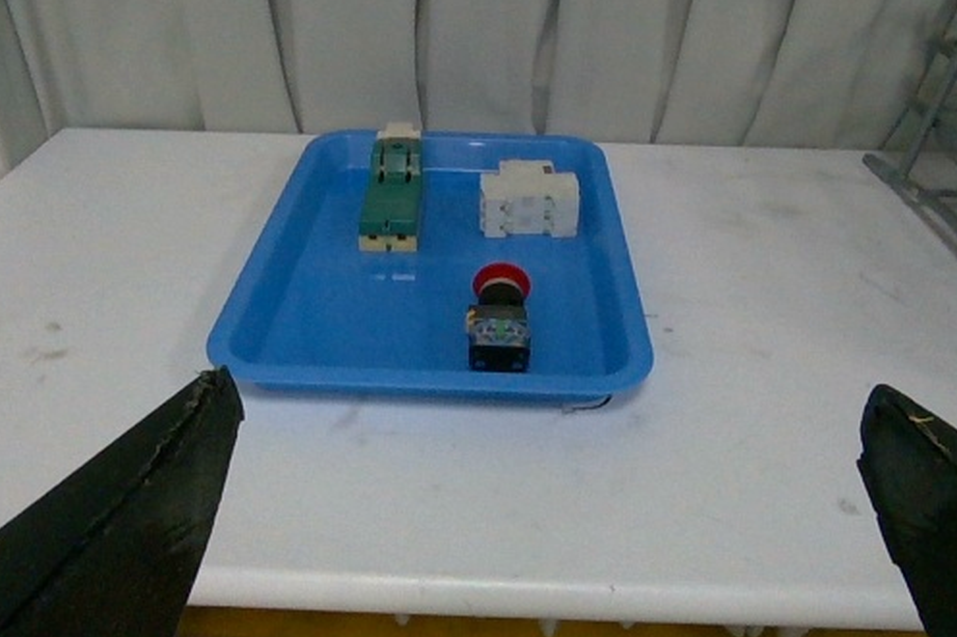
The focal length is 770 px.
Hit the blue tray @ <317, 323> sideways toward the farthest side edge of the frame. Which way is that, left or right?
right
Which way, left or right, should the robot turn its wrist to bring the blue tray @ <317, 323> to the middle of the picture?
left
